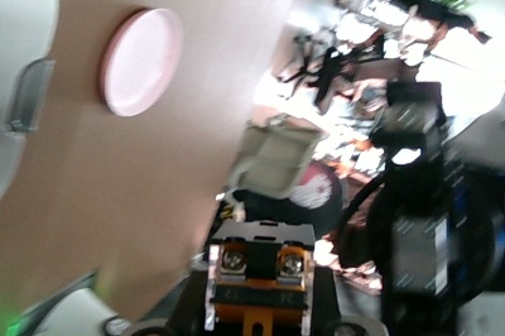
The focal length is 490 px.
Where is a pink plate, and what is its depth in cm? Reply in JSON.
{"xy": [140, 61], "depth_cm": 79.6}
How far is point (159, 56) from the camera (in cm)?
84.5
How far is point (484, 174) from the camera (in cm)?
24.2
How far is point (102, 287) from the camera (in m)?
1.014
